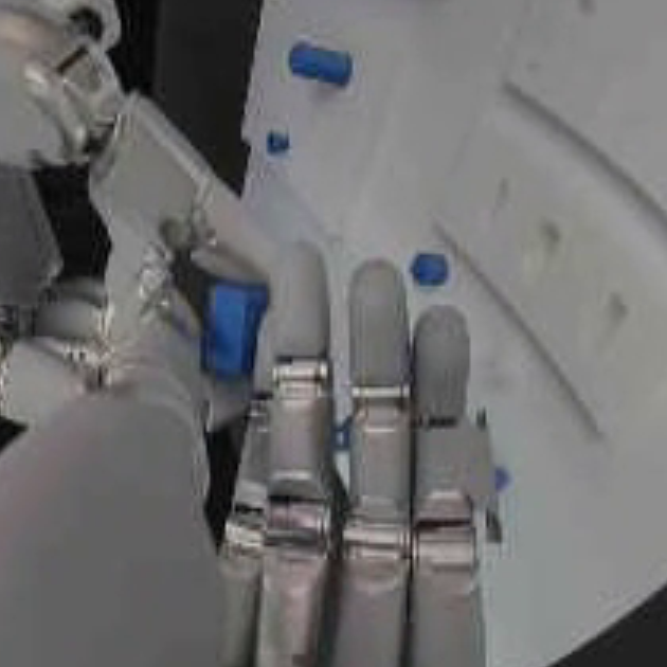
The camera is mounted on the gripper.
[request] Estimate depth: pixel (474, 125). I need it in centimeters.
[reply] Pixel (474, 125) sits 20.1 centimeters from the camera.
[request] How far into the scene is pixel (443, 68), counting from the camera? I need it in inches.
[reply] The camera is separated from pixel (443, 68) by 8.3 inches.
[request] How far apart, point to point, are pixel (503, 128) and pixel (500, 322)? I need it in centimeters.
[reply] Going straight from pixel (503, 128) to pixel (500, 322) covers 6.8 centimeters.
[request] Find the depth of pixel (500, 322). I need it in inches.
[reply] The range from the camera to pixel (500, 322) is 8.0 inches.
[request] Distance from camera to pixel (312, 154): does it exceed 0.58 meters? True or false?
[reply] false
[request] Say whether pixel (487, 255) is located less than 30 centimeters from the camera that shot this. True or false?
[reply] true
